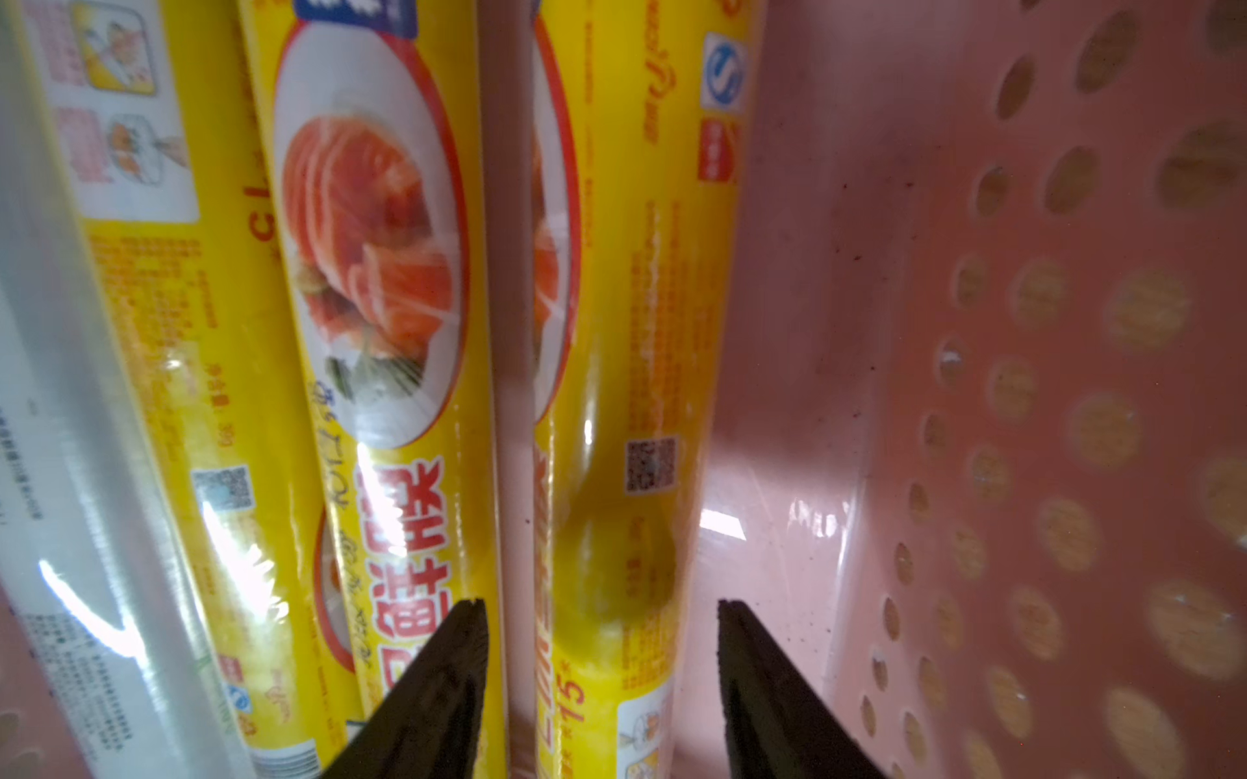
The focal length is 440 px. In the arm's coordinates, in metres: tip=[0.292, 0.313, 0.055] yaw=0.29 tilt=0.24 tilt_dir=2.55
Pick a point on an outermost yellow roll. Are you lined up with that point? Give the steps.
Outermost yellow roll: pixel (607, 302)
Going straight down, the gripper lands at: (614, 632)
Gap right in the picture ~ -0.001 m
Gap up in the picture ~ 0.067 m
Picture right, in the arm's axes = (cos(yaw), sin(yaw)) = (cos(0.29), sin(0.29)) = (0.958, 0.286)
Picture up, in the arm's axes = (-sin(yaw), cos(yaw)) = (-0.286, 0.958)
Move = gap right * picture right + gap up * picture up = -0.001 * (0.958, 0.286) + 0.067 * (-0.286, 0.958) = (-0.020, 0.064) m
Target = tip + move = (0.292, 0.313) + (-0.020, 0.064) = (0.272, 0.377) m
Length of the move = sqrt((-0.020)**2 + 0.064**2) = 0.067 m
Lined up (within 0.02 m)? 0.067 >= 0.02, so no
